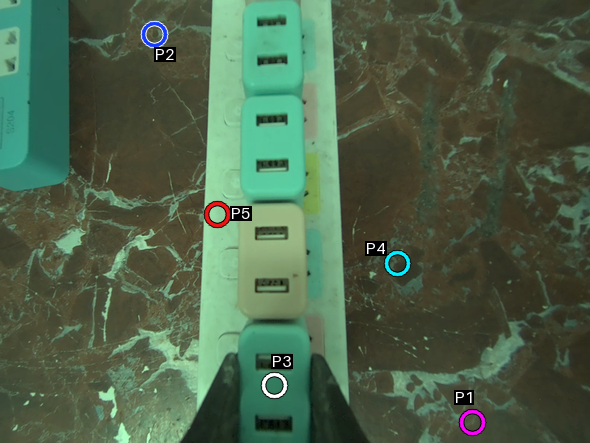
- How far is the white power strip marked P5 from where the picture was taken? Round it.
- The white power strip marked P5 sits about 0.14m away.
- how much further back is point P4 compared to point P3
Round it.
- Close to 0.09m.
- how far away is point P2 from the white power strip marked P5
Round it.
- It comes to 0.16m.
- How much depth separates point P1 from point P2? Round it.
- Point P2 is farther by 0.03m.
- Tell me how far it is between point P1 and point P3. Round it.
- 0.15m or so.
